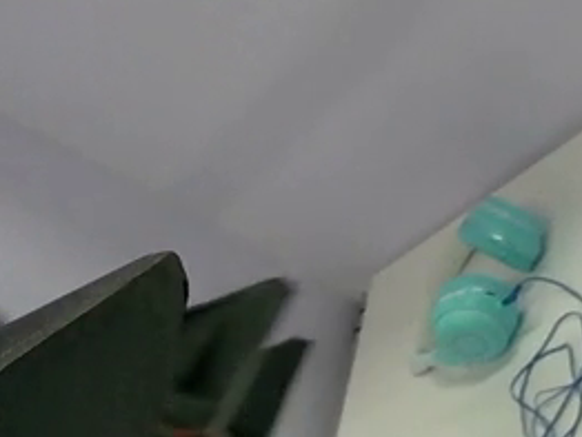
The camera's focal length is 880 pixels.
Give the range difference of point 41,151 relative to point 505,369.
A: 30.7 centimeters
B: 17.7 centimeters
A: 30.7 centimeters
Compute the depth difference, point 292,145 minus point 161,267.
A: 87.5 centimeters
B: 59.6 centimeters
A: 87.5 centimeters
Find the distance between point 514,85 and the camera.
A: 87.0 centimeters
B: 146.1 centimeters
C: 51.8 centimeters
A: 87.0 centimeters
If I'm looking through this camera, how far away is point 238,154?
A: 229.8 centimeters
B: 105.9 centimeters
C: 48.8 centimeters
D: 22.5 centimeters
B: 105.9 centimeters
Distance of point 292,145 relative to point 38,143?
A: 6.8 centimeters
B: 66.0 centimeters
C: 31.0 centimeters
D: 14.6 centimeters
C: 31.0 centimeters
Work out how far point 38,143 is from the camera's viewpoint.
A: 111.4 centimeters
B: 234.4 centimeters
A: 111.4 centimeters
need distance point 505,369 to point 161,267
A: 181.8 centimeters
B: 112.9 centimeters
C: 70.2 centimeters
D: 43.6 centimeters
C: 70.2 centimeters
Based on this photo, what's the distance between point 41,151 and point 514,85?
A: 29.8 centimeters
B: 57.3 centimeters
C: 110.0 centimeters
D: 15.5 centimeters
B: 57.3 centimeters
